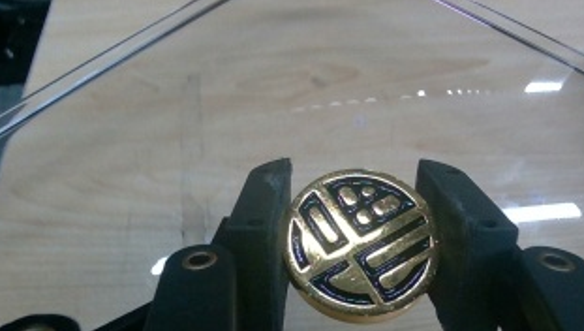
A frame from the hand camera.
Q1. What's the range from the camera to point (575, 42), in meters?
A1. Roughly 0.226 m from the viewpoint.

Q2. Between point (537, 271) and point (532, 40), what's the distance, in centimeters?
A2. About 20.8 cm, straight-line.

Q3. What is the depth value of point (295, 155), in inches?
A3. Maybe 7.1 in.

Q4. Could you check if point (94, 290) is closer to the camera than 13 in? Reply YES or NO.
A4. YES

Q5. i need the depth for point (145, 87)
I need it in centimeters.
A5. About 20.7 cm from the camera.

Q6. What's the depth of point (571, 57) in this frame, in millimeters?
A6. Its depth is about 219 mm.

